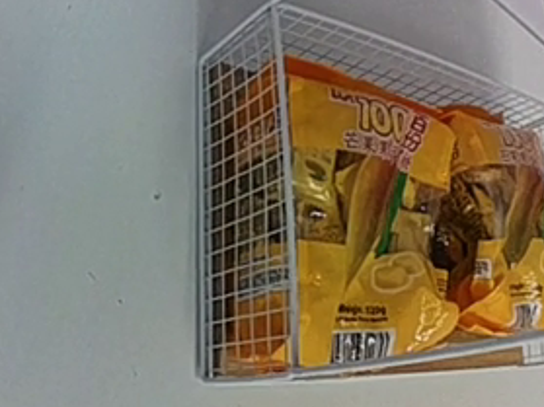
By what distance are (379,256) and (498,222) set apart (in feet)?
0.338

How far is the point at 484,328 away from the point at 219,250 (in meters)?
0.179

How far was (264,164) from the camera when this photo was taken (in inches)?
13.52

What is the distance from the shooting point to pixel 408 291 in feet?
1.205

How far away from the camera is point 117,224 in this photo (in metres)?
0.350

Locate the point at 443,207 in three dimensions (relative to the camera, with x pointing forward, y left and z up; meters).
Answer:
(0.406, -0.107, -0.003)

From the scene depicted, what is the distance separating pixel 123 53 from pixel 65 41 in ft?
0.121

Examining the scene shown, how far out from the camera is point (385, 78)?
1.658 feet

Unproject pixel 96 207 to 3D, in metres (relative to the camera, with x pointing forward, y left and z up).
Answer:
(0.345, 0.093, -0.002)

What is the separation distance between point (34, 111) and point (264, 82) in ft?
0.412

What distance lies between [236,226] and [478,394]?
0.865 ft

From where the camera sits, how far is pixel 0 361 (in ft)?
0.966

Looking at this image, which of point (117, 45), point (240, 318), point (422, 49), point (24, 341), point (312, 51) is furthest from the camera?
point (422, 49)

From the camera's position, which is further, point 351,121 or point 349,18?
point 349,18

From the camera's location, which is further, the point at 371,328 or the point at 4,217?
the point at 371,328

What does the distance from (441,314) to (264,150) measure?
0.140 meters

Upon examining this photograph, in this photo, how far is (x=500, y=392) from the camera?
19.88 inches

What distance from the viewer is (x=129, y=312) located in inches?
13.43

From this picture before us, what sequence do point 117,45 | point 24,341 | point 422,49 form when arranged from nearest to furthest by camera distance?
point 24,341 < point 117,45 < point 422,49

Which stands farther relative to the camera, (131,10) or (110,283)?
(131,10)

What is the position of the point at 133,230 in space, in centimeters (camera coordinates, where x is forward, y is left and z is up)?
(35.5, 7.5, -1.5)

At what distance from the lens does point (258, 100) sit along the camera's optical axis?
0.358 metres

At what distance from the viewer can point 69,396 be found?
31.0cm
